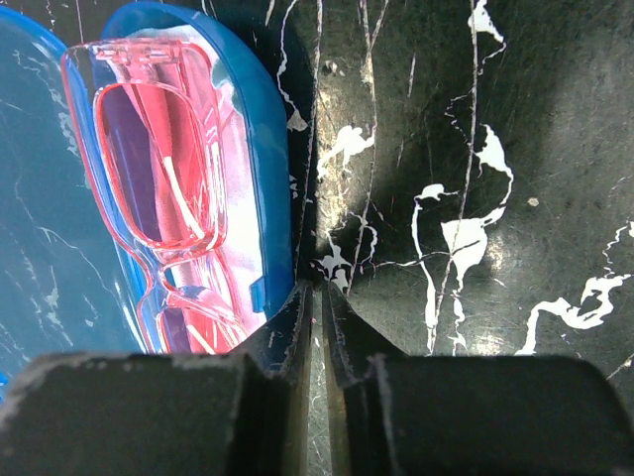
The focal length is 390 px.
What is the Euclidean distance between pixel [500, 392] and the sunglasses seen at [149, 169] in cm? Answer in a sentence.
The real-world distance between pixel [500, 392] and the sunglasses seen at [149, 169] is approximately 11.2cm.
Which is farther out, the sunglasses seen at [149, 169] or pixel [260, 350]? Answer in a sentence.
Measured from the camera, the farther of the sunglasses seen at [149, 169] and pixel [260, 350] is the sunglasses seen at [149, 169].
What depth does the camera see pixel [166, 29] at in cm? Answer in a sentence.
The camera is separated from pixel [166, 29] by 10.7cm.
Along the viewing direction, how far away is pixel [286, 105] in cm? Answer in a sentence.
The depth of pixel [286, 105] is 12.1cm.
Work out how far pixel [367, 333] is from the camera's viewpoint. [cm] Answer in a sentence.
In this image, the depth of pixel [367, 333] is roughly 9.3cm.
